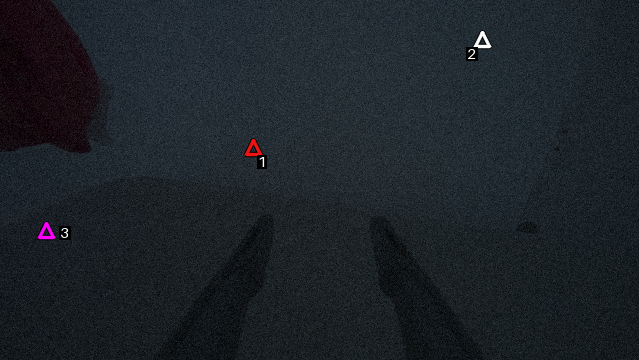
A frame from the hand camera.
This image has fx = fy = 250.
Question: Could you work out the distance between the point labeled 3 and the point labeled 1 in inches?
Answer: Roughly 16 inches.

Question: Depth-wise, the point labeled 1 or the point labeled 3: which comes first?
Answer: The point labeled 3.

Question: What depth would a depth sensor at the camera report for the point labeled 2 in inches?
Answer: Roughly 16 inches.

